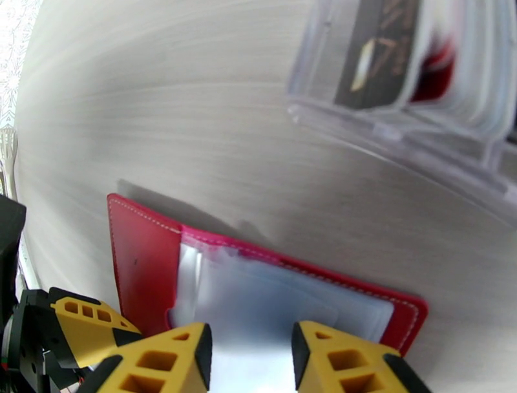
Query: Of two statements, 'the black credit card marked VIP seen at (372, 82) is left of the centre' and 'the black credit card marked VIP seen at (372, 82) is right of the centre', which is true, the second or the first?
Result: the second
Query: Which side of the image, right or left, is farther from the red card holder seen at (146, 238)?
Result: right
